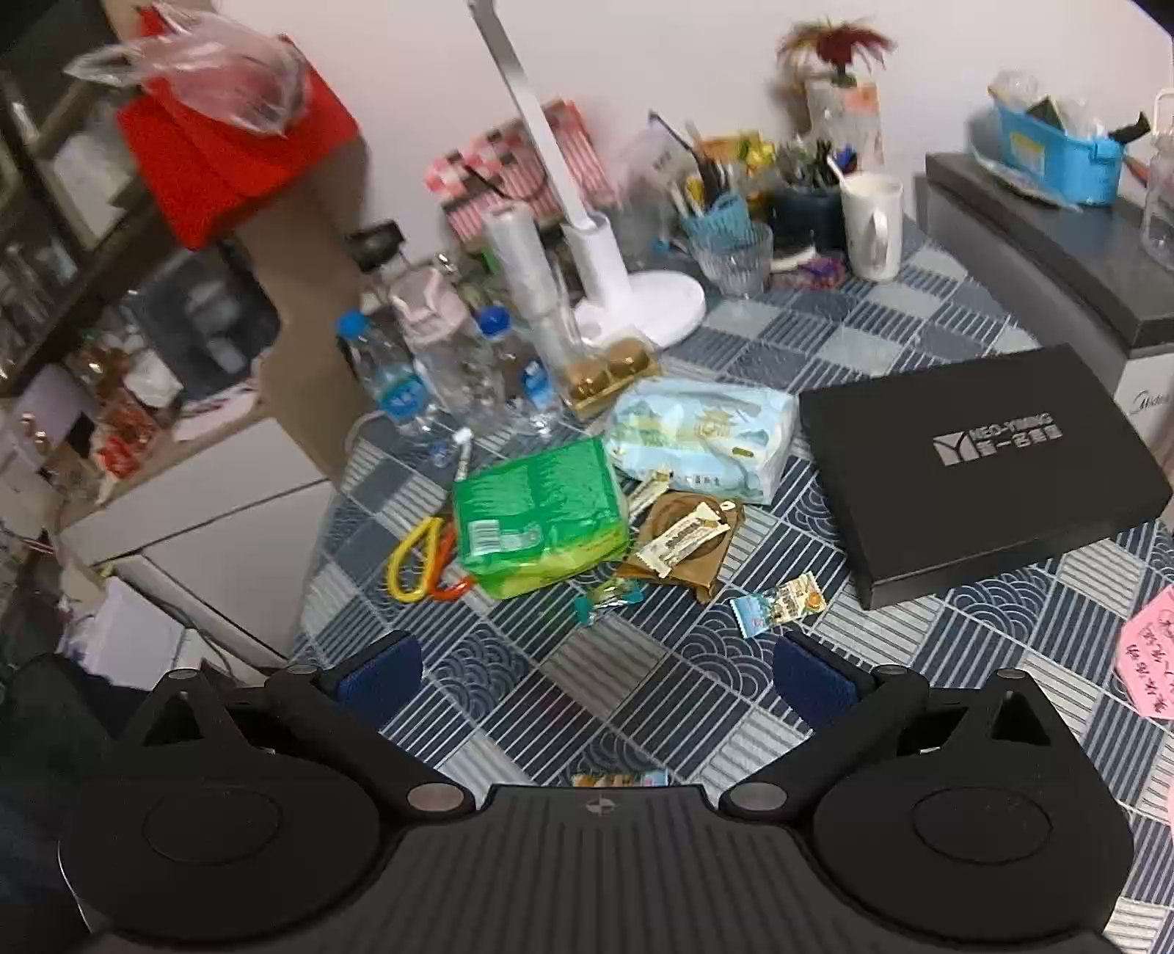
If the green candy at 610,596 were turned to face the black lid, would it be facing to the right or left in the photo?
right

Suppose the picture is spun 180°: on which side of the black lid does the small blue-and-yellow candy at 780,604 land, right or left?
right

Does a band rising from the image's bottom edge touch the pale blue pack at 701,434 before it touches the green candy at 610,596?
no

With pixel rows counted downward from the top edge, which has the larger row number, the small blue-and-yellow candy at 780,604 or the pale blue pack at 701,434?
the small blue-and-yellow candy

